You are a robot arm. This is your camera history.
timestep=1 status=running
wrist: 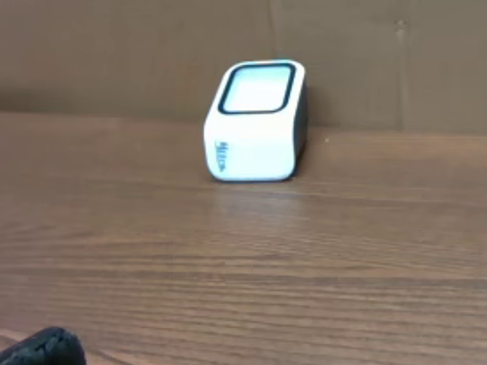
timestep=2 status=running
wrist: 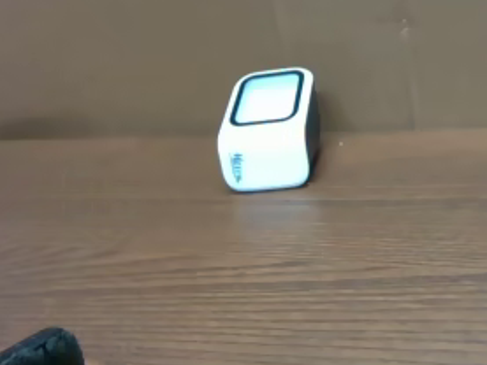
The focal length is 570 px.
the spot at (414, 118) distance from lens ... 62.5 cm.
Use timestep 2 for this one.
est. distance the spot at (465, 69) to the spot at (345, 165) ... 16.4 cm.
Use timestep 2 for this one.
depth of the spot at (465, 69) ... 56.8 cm.
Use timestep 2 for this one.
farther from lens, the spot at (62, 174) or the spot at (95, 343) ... The spot at (62, 174).
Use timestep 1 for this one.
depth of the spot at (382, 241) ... 45.2 cm.
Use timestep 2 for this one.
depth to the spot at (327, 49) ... 63.6 cm.
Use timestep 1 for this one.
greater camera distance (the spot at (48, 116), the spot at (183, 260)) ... The spot at (48, 116).
